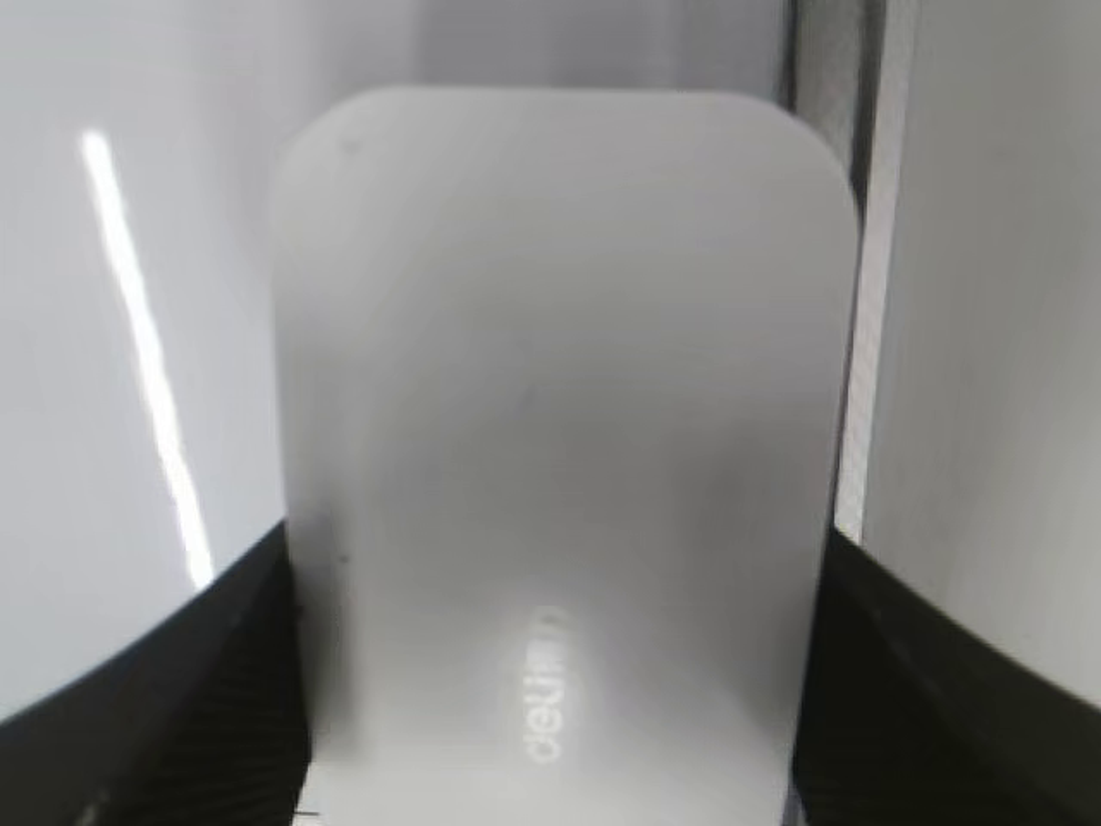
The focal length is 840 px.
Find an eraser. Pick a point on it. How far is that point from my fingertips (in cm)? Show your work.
Where the fingertips would meet: at (546, 558), depth ≈ 12.1 cm
Eraser: at (551, 396), depth ≈ 9.0 cm
Ahead = object depth - fingertip depth = 9.0 - 12.1 = -3.1 cm
Right of the fingertips ≈ 0.1 cm
Down from the fingertips ≈ -2.4 cm
Straight-line distance = sqrt(ahead^2 + right^2 + down^2) = sqrt((-3.1)^2 + 0.1^2 + (-2.4)^2) = 3.9 cm
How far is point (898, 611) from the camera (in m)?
0.088
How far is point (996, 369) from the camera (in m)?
0.168
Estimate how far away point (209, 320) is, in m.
0.176
